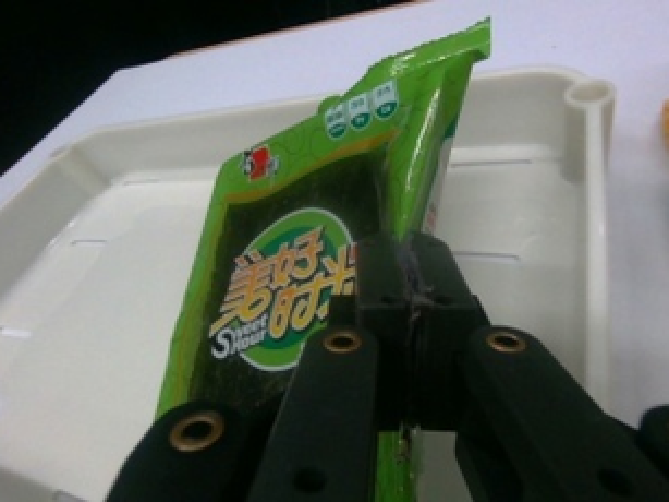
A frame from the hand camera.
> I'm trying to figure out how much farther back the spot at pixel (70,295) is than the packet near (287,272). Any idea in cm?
It's 12.8 cm farther away.
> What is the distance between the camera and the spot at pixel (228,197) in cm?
The depth is 17.6 cm.
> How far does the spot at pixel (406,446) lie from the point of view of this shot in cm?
That's 8.1 cm.
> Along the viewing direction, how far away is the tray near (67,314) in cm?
Close to 24.4 cm.
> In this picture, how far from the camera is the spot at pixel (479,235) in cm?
Roughly 17.9 cm.
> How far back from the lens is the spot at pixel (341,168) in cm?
12.8 cm.
